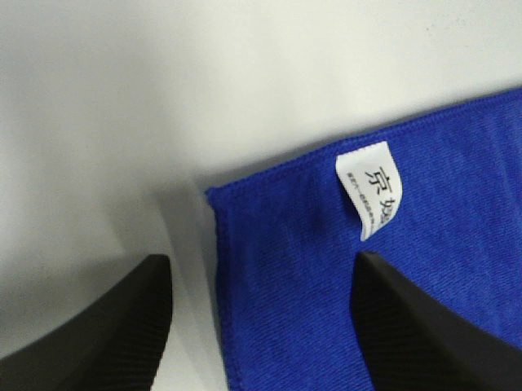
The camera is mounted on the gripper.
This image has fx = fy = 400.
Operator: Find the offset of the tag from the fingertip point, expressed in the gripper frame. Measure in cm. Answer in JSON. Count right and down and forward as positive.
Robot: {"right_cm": 4.2, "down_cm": -1.9, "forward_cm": 4.0}
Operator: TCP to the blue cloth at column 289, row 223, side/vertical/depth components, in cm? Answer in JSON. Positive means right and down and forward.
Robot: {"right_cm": 1.1, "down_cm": -0.7, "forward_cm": 2.6}
